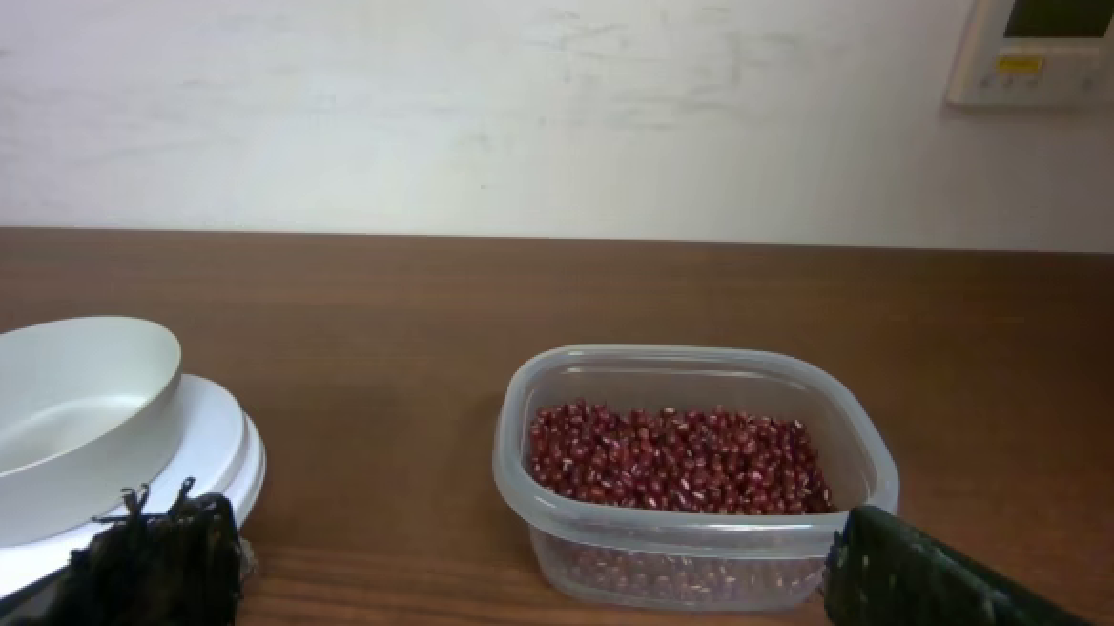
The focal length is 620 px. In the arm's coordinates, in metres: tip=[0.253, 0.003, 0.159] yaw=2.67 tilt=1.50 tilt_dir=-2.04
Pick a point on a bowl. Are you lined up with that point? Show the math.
Bowl: at (60, 428)
Spot straight below the gripper: below the picture
Gap right in the picture ≈ -0.246 m
Gap up in the picture ≈ 0.173 m
Picture right, in the arm's axes = (cos(yaw), sin(yaw)) = (cos(2.67), sin(2.67)) = (-0.891, 0.454)
Picture up, in the arm's axes = (-sin(yaw), cos(yaw)) = (-0.454, -0.891)
Move = gap right * picture right + gap up * picture up = -0.246 * (-0.891, 0.454) + 0.173 * (-0.454, -0.891) = (0.141, -0.266) m
New position = tip + move = (0.253, 0.003) + (0.141, -0.266) = (0.394, -0.263) m
Length of the move = sqrt(0.141^2 + (-0.266)^2) = 0.301 m
Lined up (within 0.02 m)? 0.301 >= 0.02, so no
